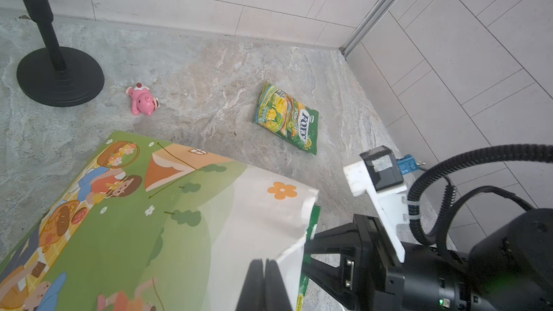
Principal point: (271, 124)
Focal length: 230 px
Q: Camera-frame coordinates of the tiny pink toy (x right, y down, z forward), in cm?
A: (-21.2, -6.2, 41.0)
Q: Can you work out the 3D position of the outer green-yellow packet relative to the camera? Please use x right, y down, z forward and give the numbers in cm.
A: (7.3, -4.4, 55.8)
